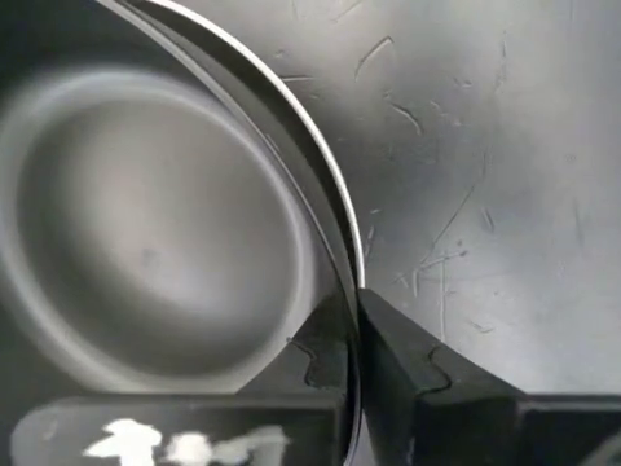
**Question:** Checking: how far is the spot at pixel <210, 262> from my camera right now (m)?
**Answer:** Roughly 0.151 m

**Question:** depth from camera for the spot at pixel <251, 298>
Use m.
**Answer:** Roughly 0.152 m

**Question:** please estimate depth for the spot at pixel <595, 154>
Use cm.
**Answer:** Roughly 16.0 cm

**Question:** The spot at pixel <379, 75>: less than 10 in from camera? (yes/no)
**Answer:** Yes

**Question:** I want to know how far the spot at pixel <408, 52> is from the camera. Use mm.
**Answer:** Roughly 161 mm

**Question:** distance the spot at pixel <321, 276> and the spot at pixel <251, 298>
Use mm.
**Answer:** Roughly 31 mm

